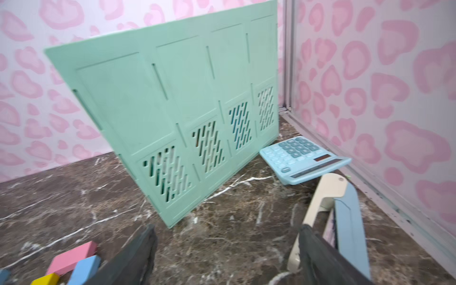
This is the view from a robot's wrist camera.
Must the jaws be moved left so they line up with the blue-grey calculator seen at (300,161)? no
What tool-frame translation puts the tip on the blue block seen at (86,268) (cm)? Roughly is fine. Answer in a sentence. It's 22 cm to the left, 19 cm down and 8 cm forward.
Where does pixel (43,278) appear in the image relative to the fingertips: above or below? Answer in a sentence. Pixel (43,278) appears below the fingertips in the image.
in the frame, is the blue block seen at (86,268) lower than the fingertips Yes.
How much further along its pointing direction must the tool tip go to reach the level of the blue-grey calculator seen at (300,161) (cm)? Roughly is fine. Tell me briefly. 21 cm.
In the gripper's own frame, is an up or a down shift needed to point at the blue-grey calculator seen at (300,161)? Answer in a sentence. In the gripper frame, pointing straight at the blue-grey calculator seen at (300,161) requires the gripper to move down.
